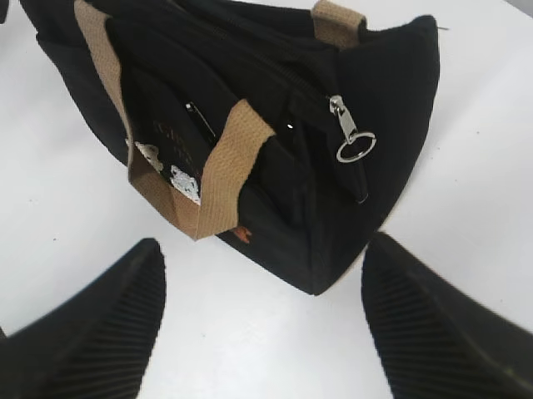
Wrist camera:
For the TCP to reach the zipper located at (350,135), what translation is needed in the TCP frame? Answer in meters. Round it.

Right by 0.05 m; up by 0.00 m; forward by 0.12 m

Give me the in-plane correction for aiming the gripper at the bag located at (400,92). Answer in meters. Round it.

Right by 0.08 m; up by 0.03 m

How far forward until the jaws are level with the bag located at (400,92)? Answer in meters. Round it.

Approximately 0.12 m

